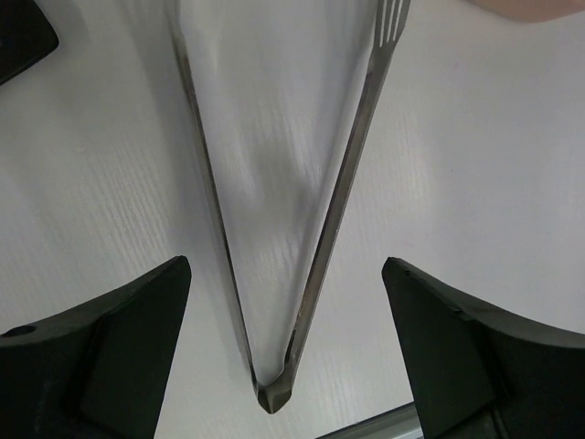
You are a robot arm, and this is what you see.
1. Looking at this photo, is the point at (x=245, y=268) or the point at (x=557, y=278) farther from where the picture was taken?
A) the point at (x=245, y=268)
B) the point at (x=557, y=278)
B
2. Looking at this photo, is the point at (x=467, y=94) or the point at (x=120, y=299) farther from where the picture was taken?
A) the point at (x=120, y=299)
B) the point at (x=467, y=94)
B
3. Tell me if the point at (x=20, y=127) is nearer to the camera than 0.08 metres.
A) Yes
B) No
B
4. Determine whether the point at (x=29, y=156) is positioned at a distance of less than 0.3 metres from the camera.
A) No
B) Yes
B
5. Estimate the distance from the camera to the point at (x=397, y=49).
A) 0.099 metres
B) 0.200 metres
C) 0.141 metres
B
